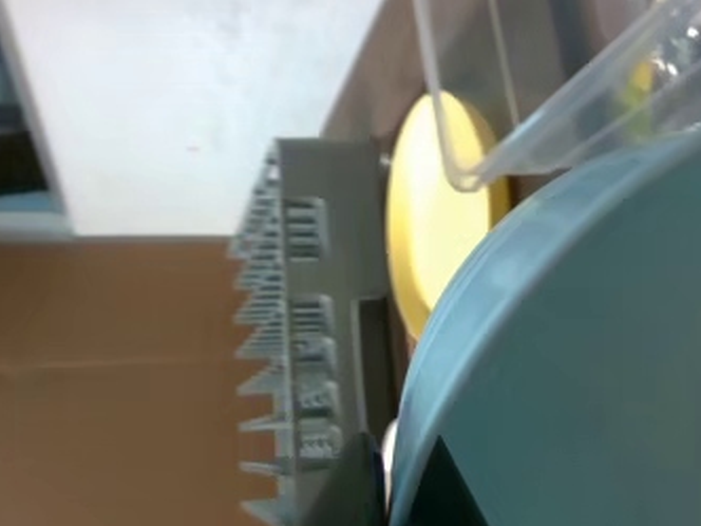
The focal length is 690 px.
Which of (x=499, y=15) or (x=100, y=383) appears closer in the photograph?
(x=499, y=15)

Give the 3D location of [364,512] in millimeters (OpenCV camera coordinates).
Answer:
(2, 26, 74)

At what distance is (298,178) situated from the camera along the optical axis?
2.173ft

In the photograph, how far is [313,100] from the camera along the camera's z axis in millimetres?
839

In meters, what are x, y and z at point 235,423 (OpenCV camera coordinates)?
(-0.190, 0.268, 1.166)

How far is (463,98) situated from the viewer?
0.462m

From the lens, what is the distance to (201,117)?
0.857 m

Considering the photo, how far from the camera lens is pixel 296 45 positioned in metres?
0.725

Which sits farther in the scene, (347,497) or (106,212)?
(106,212)

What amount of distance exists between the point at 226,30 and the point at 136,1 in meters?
0.092

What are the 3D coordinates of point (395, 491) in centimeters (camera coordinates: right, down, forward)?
(0.5, 2.5, 7.8)

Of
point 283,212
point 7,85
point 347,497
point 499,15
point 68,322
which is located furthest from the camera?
point 68,322

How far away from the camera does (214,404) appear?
1.171m

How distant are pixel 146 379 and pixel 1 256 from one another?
1.062ft

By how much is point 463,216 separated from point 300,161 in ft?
0.773

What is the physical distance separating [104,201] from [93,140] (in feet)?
0.692

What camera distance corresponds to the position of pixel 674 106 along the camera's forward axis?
0.751 ft

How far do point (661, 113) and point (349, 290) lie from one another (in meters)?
0.432

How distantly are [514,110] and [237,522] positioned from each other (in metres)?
0.915

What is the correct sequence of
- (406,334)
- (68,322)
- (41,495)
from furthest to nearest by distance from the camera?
1. (68,322)
2. (41,495)
3. (406,334)

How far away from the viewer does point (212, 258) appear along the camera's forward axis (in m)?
1.252

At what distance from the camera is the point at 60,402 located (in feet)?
3.689

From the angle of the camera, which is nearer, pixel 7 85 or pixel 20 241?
pixel 7 85
